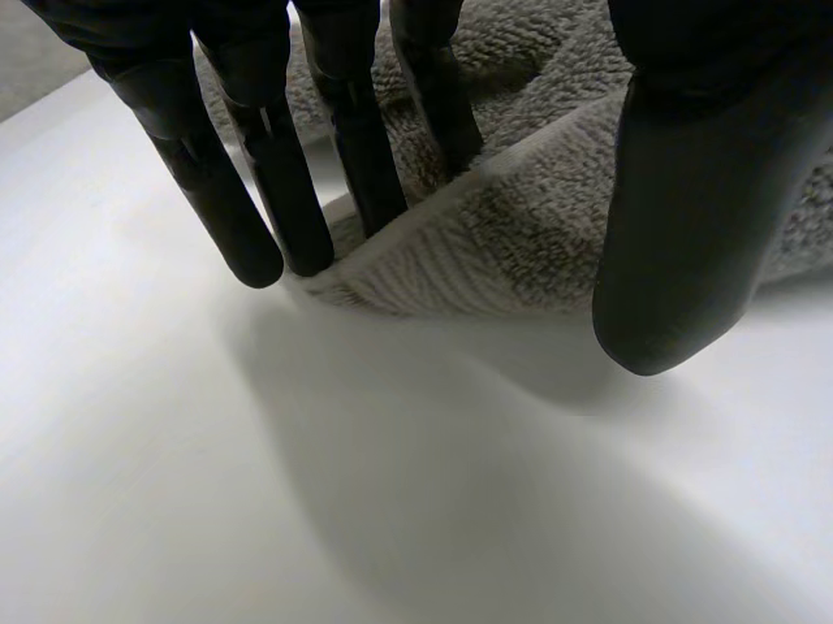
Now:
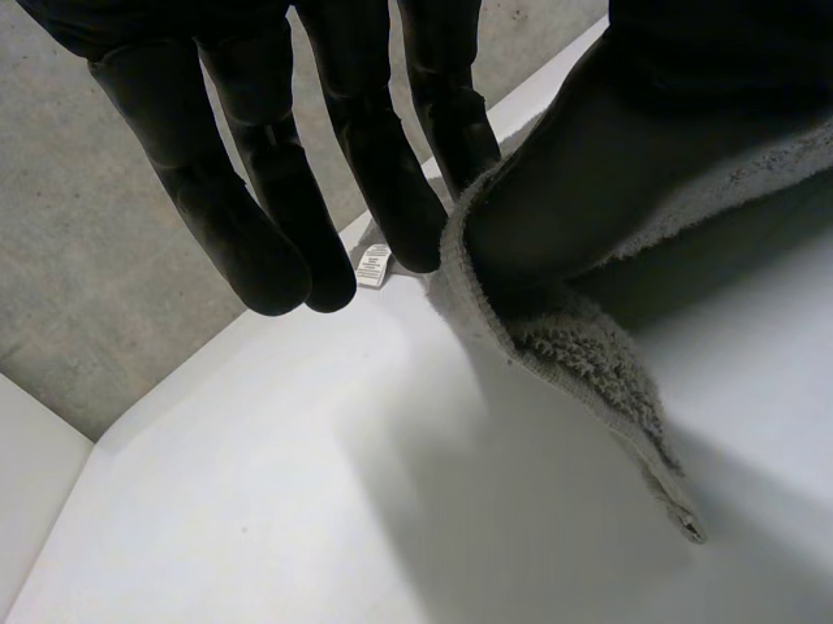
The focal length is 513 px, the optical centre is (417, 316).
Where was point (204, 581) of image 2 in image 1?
out of view
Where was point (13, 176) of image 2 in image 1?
out of view
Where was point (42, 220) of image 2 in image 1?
out of view
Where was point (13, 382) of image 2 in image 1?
out of view
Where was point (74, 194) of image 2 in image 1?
out of view
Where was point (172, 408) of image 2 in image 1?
out of view
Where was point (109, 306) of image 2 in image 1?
out of view
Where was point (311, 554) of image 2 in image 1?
[4, 390]
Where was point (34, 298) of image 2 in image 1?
out of view
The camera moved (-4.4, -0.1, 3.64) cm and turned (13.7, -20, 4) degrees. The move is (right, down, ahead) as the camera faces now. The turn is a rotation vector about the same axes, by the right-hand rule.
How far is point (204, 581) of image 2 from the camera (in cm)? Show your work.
Same point in image 1: out of view, so can't triangulate
Estimated depth: about 23.4 cm
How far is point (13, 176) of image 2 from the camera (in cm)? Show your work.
Same point in image 1: out of view, so can't triangulate
Estimated depth: about 54.3 cm
